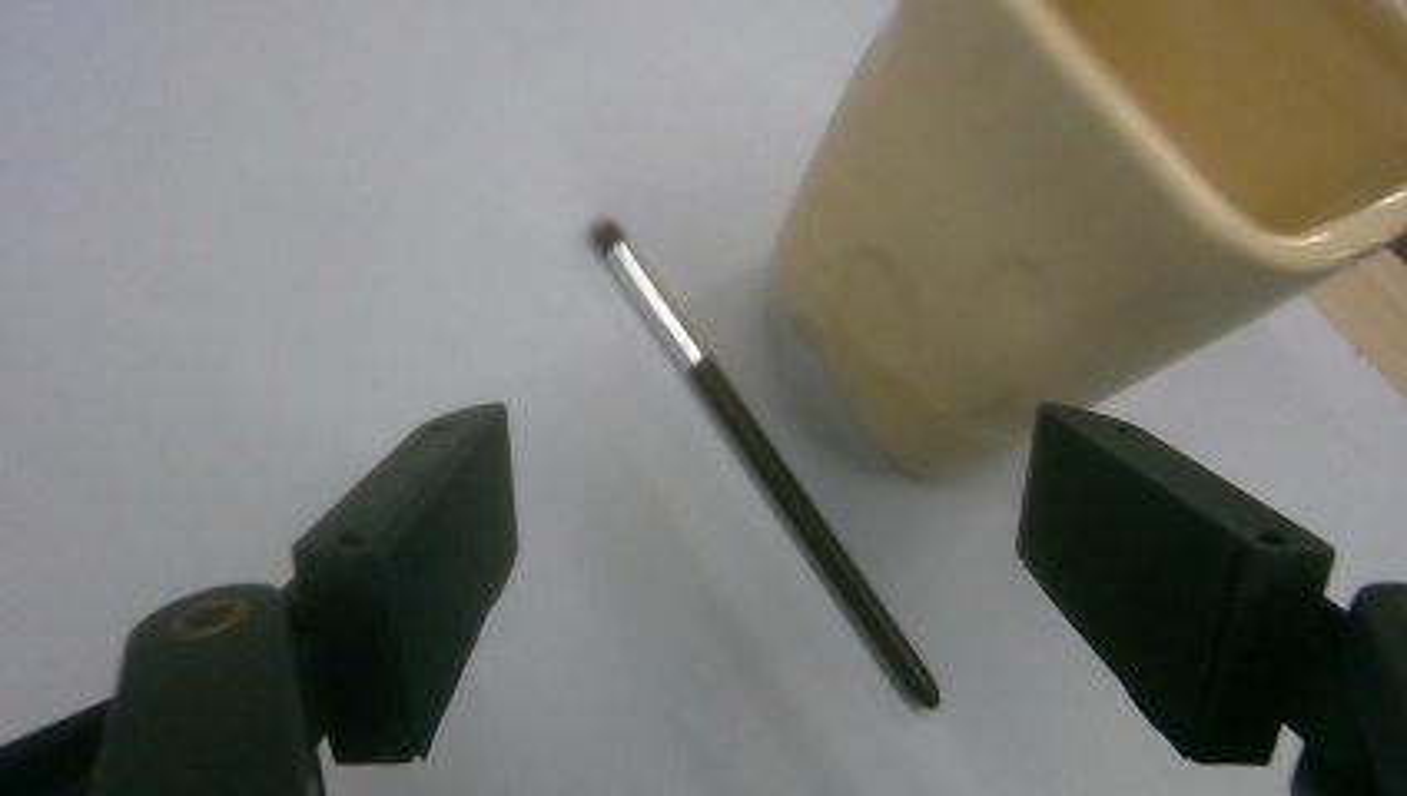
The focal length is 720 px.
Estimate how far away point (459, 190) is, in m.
0.204
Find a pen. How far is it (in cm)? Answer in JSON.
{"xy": [881, 635], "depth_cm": 17.9}
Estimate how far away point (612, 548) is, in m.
0.177
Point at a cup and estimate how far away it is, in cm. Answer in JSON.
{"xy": [1106, 167], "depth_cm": 10.3}
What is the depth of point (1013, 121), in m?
0.112
